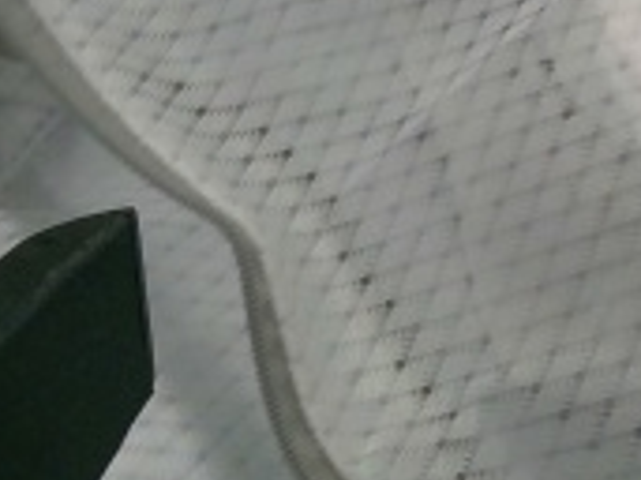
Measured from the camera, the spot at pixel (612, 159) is 14 centimeters away.
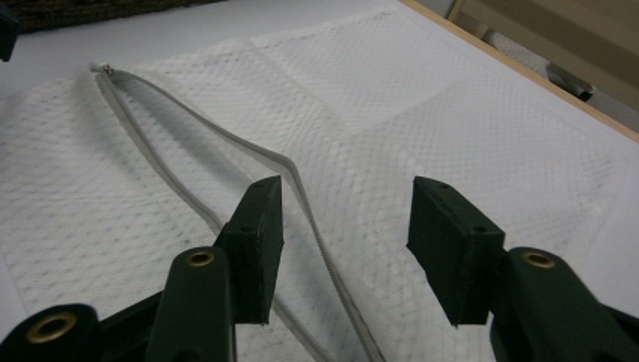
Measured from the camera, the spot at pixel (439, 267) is 8 centimeters away.
